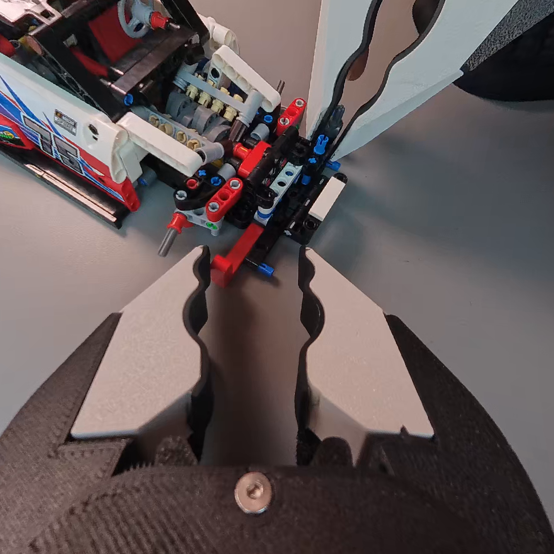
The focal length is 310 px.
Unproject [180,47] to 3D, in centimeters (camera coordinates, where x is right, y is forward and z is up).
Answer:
(-4.5, 14.2, 10.6)

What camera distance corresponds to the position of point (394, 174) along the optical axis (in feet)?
0.654

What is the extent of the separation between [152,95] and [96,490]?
154 mm

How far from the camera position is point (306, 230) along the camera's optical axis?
6.02 inches

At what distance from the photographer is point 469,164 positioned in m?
0.210

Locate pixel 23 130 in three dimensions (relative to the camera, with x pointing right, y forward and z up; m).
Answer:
(-0.125, 0.145, 0.072)

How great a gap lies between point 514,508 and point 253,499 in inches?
1.72

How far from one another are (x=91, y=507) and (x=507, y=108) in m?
0.308

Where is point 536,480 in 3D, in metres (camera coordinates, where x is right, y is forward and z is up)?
(0.115, 0.148, -0.091)

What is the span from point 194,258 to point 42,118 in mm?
96

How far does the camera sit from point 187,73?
0.153m

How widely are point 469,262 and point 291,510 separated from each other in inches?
6.98

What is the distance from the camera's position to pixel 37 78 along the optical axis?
0.414 feet

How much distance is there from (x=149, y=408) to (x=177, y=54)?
15.5 centimetres

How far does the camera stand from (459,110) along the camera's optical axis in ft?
0.745

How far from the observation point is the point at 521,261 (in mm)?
189

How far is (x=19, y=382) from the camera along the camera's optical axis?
12.8cm

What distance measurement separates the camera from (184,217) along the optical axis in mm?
147
